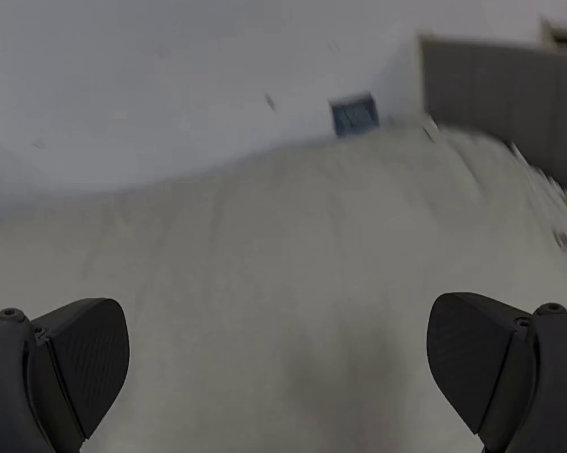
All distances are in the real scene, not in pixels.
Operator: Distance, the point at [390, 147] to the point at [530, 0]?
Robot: 47.8 inches
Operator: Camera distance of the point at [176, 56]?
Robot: 38.4 inches
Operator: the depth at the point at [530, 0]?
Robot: 38.5 inches
